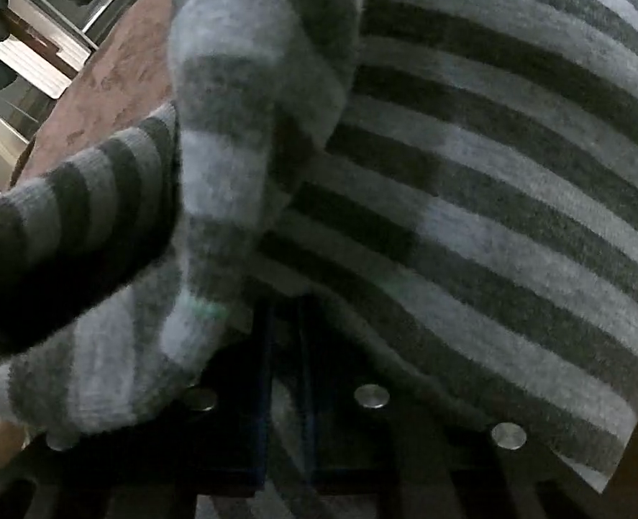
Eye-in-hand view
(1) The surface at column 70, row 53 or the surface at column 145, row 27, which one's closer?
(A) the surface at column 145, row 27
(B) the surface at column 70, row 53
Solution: A
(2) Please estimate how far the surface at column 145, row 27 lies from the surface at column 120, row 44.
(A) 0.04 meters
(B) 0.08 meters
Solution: A
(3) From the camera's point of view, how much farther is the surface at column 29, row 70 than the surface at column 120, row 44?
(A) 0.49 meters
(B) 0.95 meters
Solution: B
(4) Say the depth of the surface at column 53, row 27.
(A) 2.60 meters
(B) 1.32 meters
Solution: B
